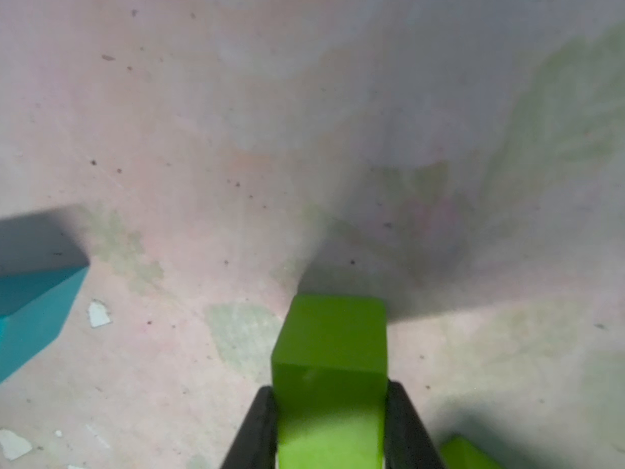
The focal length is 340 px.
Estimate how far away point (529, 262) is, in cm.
10.1
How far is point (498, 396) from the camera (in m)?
0.116
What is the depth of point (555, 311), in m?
0.104
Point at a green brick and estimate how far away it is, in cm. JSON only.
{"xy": [329, 357], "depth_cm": 8.5}
